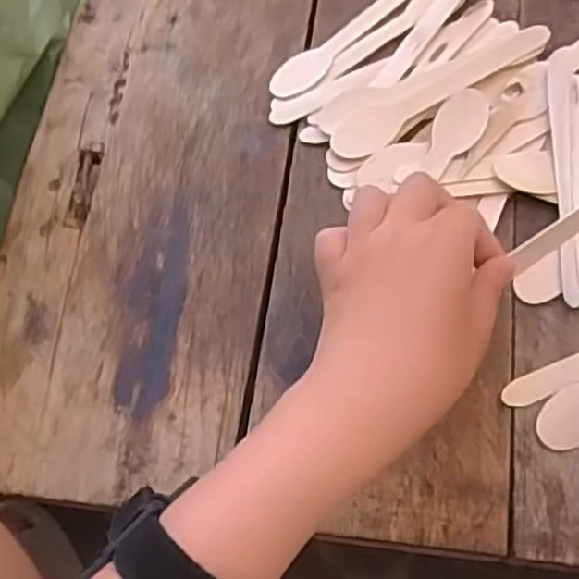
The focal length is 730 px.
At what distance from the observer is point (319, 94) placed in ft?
1.520

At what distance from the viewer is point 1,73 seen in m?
0.451

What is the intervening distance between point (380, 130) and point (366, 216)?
0.116m

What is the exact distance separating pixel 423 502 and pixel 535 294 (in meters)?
0.130

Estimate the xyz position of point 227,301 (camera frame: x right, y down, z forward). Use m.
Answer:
(-0.034, 0.007, 0.413)

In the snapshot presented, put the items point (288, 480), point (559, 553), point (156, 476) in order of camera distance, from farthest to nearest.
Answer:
point (156, 476) → point (559, 553) → point (288, 480)

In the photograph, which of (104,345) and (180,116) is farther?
(180,116)

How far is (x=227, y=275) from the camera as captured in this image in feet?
1.380

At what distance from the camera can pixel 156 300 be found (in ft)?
1.369

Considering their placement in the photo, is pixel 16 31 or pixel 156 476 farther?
pixel 16 31

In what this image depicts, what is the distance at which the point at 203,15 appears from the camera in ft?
1.662

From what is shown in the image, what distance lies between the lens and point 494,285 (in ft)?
1.118

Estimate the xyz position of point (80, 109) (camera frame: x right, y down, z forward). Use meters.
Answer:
(-0.132, -0.114, 0.478)

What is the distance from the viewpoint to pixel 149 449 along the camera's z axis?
380 mm

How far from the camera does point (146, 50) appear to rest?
0.498 meters

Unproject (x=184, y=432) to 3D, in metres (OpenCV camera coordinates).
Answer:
(-0.055, 0.075, 0.383)

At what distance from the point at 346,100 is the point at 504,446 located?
22.9 centimetres

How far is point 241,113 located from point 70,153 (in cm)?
10.9

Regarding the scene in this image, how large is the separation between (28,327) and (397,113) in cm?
24.9

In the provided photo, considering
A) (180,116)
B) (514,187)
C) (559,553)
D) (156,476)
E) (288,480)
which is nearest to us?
(288,480)

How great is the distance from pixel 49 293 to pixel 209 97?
0.159 metres

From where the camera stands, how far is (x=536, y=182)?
418mm

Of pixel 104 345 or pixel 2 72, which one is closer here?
pixel 104 345
